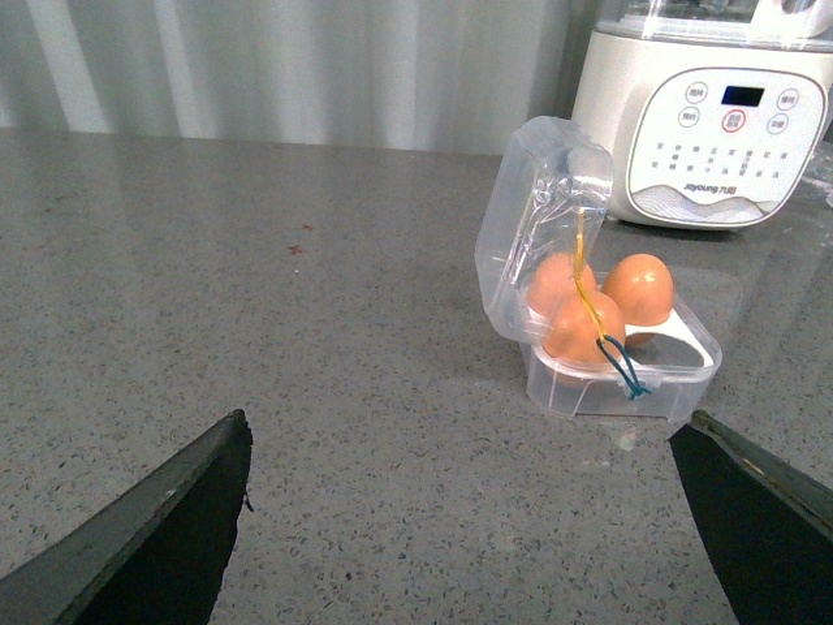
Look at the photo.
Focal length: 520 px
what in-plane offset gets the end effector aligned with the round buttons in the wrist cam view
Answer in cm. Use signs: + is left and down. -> [-22.6, -2.0]
